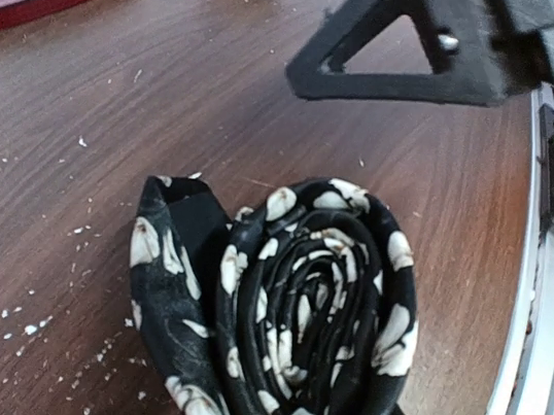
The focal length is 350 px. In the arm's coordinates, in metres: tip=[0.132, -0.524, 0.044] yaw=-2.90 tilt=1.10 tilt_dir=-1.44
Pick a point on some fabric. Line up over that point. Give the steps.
Fabric: at (276, 313)
Spot straight below the gripper: (279, 392)
Gap right in the picture ≈ -0.009 m
Gap up in the picture ≈ 0.019 m
Picture right, in the arm's axes = (cos(yaw), sin(yaw)) = (cos(-2.90), sin(-2.90)) = (-0.971, -0.239)
Picture up, in the arm's axes = (-sin(yaw), cos(yaw)) = (0.239, -0.971)
Move = gap right · picture right + gap up · picture up = -0.009 · (-0.971, -0.239) + 0.019 · (0.239, -0.971) = (0.013, -0.016) m
Target = tip + move = (0.132, -0.524) + (0.013, -0.016) = (0.145, -0.540) m
Distance to move = √(0.013² + (-0.016)²) = 0.021 m
Already lined up (within 0.02 m)? 0.021 ≥ 0.02, so no
